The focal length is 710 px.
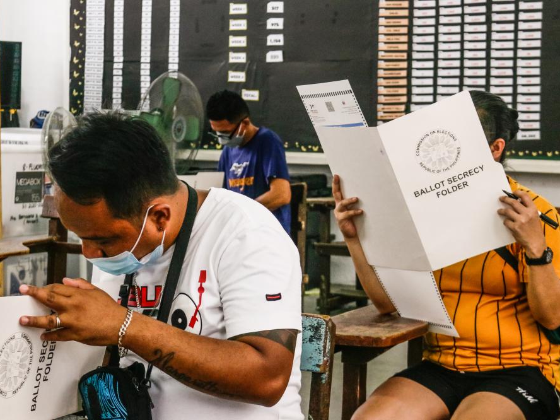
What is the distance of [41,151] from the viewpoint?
4.29 metres

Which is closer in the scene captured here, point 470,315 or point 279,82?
point 470,315

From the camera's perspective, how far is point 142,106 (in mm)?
4053

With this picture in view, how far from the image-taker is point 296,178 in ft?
15.7

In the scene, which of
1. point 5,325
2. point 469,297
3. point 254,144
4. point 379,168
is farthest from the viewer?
point 254,144

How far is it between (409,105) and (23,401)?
4.02 m

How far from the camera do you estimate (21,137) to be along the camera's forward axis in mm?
4387

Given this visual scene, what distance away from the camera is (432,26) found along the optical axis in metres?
4.70

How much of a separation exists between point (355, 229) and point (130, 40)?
4.50 m

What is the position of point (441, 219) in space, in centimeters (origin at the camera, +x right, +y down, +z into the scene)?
(34, 2, 152)

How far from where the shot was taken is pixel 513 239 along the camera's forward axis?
5.10 ft

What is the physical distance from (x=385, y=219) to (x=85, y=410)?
761 millimetres

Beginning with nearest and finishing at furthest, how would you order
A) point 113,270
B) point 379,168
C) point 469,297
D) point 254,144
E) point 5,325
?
point 5,325
point 113,270
point 379,168
point 469,297
point 254,144

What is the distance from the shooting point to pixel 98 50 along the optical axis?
5902 millimetres

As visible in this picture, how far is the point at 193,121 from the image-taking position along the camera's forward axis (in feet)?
13.4

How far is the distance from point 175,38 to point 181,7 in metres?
0.25

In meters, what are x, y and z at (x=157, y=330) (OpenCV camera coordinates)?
(-0.19, 0.19, 1.10)

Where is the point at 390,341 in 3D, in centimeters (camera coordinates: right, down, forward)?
(26, 30, 164)

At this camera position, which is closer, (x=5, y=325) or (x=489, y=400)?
(x=5, y=325)

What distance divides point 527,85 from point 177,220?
3694 mm

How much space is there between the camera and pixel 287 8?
5156 mm

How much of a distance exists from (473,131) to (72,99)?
5.12 meters
